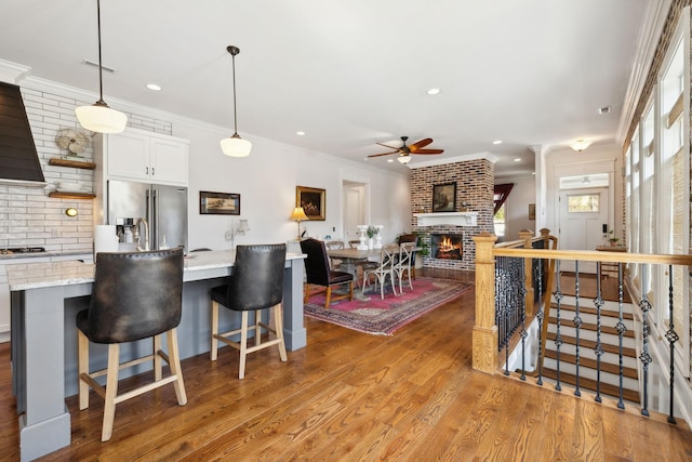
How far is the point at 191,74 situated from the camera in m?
3.29

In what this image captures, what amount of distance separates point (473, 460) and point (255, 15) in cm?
318

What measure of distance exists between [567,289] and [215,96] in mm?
6074

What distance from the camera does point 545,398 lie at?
202 cm

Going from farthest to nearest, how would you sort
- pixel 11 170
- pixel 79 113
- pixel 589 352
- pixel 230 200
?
pixel 230 200 > pixel 589 352 > pixel 11 170 > pixel 79 113

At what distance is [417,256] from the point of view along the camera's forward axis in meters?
8.34

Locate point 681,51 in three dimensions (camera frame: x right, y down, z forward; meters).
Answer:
(2.25, -1.20, 2.07)

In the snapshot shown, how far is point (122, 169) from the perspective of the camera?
11.9 feet

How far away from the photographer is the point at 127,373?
227 centimetres

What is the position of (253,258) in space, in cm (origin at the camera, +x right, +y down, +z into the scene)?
(-69, 20, 230)

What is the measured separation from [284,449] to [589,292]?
5.22 m

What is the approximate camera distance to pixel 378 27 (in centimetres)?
253

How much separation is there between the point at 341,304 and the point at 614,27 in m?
4.00

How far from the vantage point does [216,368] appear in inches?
96.7

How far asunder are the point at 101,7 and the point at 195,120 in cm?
246

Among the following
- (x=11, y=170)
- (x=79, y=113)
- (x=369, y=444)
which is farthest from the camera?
(x=11, y=170)

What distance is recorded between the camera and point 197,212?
4.75m

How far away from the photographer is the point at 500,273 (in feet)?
8.92

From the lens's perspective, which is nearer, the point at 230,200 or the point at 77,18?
the point at 77,18

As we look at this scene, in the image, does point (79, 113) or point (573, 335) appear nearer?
point (79, 113)

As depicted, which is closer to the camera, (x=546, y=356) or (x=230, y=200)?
(x=546, y=356)

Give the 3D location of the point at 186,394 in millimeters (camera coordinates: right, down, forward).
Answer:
(-1071, 1096, 2072)

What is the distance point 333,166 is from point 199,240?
3.49 metres
